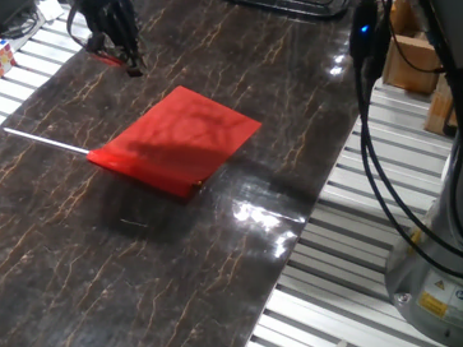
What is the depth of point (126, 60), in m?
0.796
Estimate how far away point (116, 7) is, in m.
0.760
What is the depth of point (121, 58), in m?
0.773
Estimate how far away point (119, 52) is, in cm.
76.8
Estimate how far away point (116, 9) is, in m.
0.763
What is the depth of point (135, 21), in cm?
80.7
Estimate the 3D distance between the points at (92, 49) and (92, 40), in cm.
1.1
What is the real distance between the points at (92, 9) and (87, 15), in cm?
1.3
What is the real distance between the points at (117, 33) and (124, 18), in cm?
2.6
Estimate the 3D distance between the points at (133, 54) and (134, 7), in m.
0.063
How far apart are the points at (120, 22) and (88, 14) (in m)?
0.060
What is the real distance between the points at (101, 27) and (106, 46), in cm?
2.4
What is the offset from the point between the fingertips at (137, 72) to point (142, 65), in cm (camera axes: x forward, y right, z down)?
-0.4, 0.8, -0.8
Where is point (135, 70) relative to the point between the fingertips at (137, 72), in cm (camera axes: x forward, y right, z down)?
-1.7, 0.0, 0.2
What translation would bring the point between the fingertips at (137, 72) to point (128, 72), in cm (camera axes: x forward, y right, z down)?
-1.8, -1.0, 0.4
